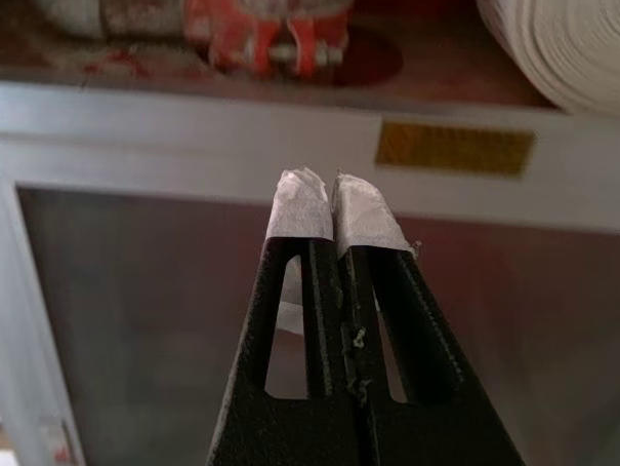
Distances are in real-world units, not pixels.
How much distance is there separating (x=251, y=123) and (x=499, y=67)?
7.47 inches

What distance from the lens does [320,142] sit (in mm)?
407

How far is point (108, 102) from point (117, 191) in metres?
0.069

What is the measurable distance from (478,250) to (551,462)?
12.27 inches

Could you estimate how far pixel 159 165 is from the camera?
420 mm

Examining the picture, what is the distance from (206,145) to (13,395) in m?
0.345

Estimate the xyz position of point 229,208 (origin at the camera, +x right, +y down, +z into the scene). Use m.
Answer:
(-0.055, -0.017, 0.446)

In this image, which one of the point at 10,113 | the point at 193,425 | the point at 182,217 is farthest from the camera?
the point at 193,425

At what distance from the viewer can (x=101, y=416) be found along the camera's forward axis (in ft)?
2.047

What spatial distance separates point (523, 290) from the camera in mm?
498

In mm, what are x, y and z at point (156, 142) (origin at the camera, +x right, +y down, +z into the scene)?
(-97, -57, 409)

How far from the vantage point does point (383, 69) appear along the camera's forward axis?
1.511 ft

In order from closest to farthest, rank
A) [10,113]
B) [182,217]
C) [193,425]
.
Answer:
[10,113] → [182,217] → [193,425]

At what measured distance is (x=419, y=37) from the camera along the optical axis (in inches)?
19.63

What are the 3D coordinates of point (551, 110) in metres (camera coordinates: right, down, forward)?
(0.152, -0.078, 0.426)

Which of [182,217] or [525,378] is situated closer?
[182,217]

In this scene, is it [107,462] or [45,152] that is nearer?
[45,152]

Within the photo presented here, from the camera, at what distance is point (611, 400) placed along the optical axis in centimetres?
59.1

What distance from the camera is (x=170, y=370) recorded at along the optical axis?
57.3 centimetres

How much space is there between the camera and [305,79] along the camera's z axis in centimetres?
42.0

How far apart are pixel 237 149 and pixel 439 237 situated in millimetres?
153

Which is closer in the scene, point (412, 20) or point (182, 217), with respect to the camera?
point (182, 217)

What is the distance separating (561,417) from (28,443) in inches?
20.12
